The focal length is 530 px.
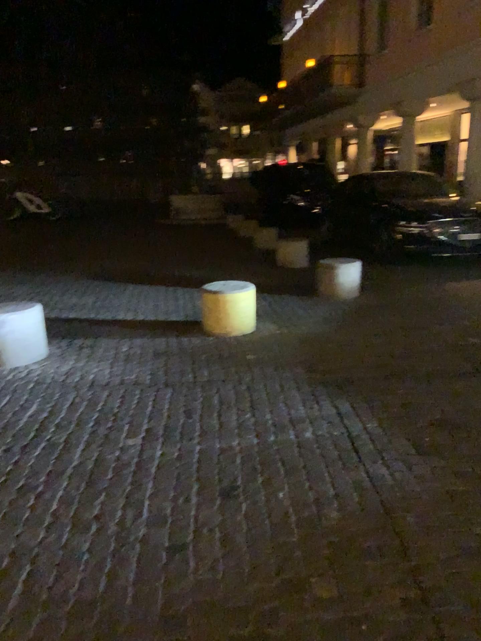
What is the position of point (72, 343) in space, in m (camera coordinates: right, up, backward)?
(-1.46, -0.26, -4.67)

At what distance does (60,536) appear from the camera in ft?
7.03

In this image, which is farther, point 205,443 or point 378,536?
point 205,443

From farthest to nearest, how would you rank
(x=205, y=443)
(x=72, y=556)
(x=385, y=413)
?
(x=385, y=413)
(x=205, y=443)
(x=72, y=556)

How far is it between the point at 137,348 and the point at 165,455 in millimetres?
1891

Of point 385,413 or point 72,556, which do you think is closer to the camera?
point 72,556

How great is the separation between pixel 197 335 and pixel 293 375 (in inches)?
48.9

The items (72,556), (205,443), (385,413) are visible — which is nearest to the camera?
(72,556)

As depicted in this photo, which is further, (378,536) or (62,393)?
(62,393)

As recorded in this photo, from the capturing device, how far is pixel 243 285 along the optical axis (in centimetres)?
498

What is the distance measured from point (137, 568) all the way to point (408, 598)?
96cm

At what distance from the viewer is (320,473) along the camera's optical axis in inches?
101

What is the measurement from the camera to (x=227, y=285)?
497 centimetres

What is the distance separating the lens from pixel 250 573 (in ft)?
6.33

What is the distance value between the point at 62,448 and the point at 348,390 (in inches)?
72.3

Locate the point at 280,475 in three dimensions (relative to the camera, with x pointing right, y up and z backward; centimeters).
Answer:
(20, -78, -255)

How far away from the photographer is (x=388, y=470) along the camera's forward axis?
2557mm

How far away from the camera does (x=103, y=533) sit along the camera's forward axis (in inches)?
84.7

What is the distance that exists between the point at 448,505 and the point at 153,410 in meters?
1.77

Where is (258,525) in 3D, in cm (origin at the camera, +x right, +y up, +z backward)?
(8, -87, -219)

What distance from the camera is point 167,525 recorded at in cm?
219

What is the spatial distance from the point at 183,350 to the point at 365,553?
268cm

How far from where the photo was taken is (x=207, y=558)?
2.01m
